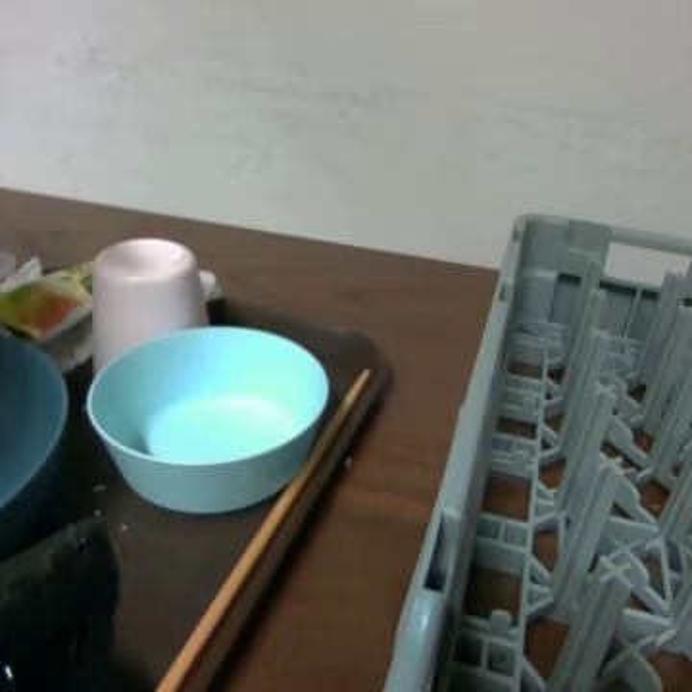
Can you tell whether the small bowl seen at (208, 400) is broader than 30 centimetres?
No

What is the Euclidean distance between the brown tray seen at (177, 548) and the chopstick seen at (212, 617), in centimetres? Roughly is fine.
Around 5 centimetres.

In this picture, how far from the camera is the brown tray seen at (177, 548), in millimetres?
Depth: 286 millimetres.

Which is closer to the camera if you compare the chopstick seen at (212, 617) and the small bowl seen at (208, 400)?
I'd say the chopstick.

